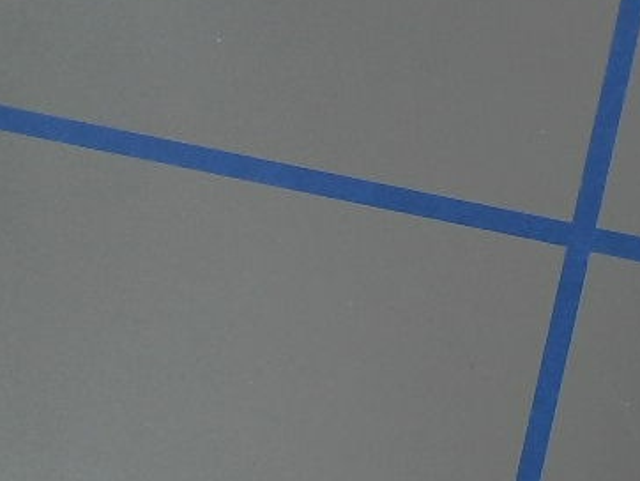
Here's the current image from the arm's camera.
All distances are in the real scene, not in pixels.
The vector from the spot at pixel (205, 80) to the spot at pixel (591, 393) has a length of 20.7 centimeters.
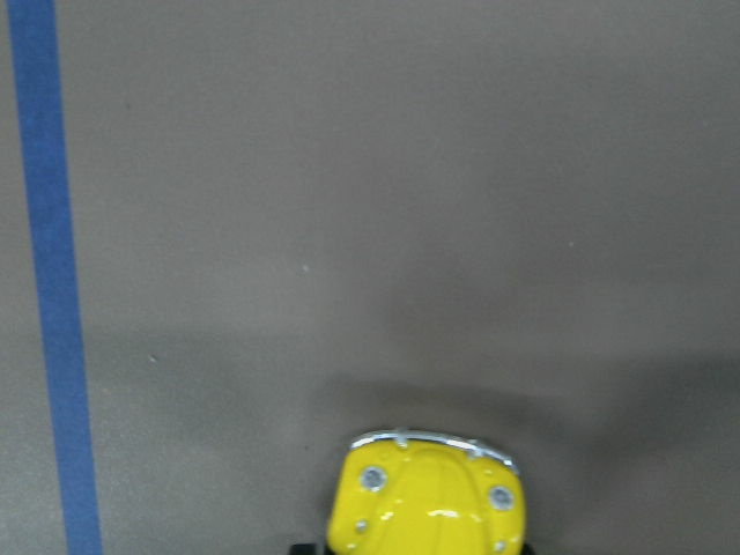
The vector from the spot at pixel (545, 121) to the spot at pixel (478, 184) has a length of 2.0 centimeters.
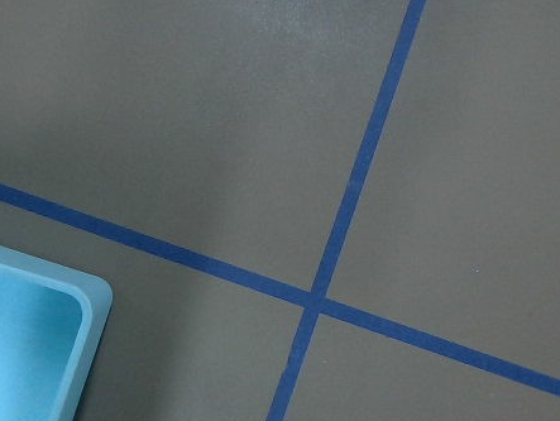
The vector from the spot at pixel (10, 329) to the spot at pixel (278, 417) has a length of 17.4 centimeters.
